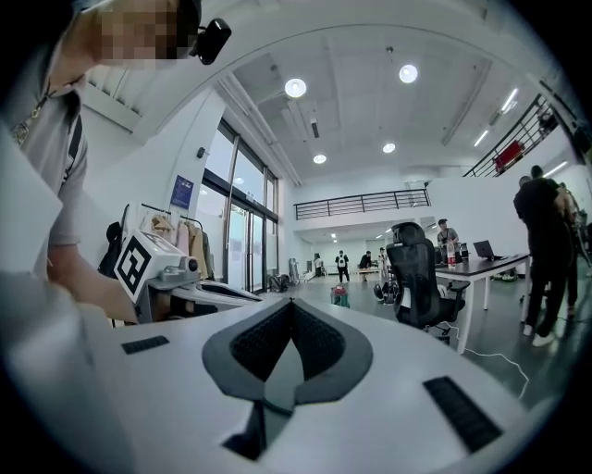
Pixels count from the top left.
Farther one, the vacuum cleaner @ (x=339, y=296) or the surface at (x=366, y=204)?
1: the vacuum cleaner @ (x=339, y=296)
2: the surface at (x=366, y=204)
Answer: 2: the surface at (x=366, y=204)
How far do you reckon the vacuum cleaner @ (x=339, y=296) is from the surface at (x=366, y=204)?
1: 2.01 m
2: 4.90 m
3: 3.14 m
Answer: 2: 4.90 m
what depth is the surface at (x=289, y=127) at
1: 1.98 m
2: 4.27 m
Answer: 2: 4.27 m
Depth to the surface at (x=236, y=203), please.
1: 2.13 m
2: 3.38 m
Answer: 2: 3.38 m
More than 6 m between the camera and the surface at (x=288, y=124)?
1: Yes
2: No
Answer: 2: No
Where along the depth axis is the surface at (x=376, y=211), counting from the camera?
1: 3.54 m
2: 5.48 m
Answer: 2: 5.48 m
